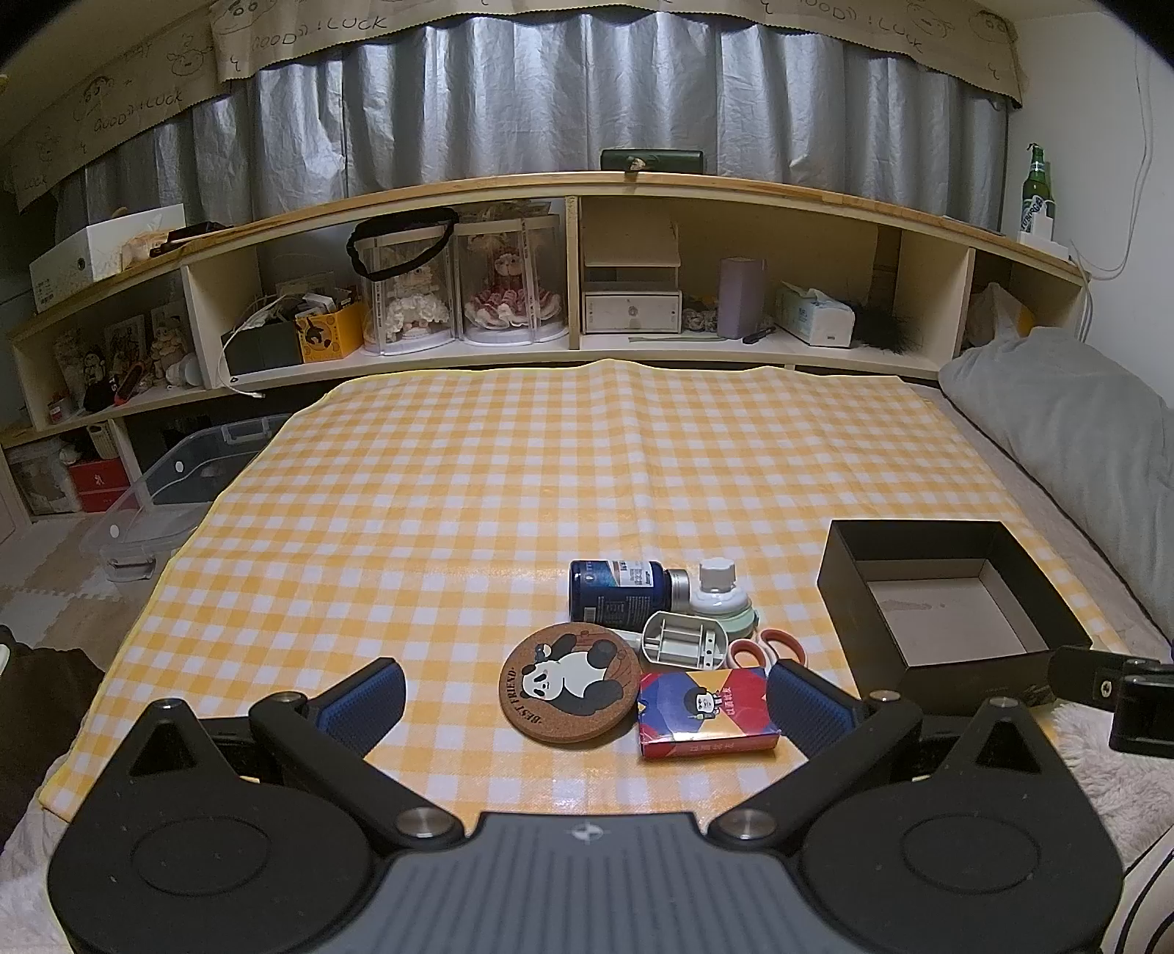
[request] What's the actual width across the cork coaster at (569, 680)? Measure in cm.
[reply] 9.4cm.
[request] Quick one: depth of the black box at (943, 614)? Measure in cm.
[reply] 40.7cm.
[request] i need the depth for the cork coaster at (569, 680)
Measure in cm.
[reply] 35.4cm.
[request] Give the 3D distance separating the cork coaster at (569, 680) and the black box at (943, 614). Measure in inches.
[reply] 13.2in.
